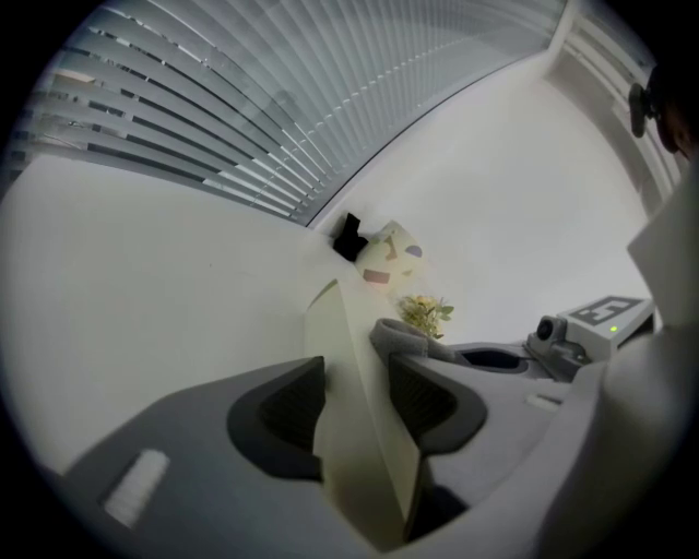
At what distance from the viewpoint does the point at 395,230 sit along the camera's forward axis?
1.485 feet

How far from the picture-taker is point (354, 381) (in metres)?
0.089

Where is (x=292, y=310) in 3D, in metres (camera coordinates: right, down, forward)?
(-0.063, 0.033, 0.167)

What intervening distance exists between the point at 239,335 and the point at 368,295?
328mm

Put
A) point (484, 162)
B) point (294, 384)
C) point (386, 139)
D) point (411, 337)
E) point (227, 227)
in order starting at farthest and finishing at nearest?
point (484, 162)
point (386, 139)
point (227, 227)
point (411, 337)
point (294, 384)

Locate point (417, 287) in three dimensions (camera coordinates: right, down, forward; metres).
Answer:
(0.260, 0.034, 0.623)

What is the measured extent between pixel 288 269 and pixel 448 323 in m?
0.622

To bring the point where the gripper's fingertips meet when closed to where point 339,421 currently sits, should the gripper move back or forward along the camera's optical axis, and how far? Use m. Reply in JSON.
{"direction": "back", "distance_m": 0.021}

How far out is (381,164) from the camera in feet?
1.274

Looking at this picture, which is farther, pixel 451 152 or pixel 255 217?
pixel 451 152

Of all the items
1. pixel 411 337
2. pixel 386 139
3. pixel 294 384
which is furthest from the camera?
pixel 386 139

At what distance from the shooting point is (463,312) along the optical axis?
1.840ft

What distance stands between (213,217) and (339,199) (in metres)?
0.317

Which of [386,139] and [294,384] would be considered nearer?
[294,384]

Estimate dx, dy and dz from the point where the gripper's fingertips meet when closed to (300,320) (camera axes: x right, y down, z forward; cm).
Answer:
(-6.2, -1.0, 5.7)

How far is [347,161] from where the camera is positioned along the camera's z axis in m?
0.357

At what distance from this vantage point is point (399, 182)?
1.774ft

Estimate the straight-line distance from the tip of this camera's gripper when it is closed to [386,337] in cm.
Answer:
2.1

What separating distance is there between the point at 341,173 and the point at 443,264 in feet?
1.587

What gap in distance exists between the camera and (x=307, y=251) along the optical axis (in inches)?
12.16

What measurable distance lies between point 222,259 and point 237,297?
0.046 meters

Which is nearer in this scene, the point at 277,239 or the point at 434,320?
the point at 277,239

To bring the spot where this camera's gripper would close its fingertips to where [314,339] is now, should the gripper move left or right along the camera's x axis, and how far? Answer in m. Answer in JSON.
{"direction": "left", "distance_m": 0.042}

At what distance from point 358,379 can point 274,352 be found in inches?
2.77

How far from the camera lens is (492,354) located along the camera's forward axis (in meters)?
0.112

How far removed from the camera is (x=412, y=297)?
0.513m

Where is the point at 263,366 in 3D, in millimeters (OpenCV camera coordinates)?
(-63, 62, 101)
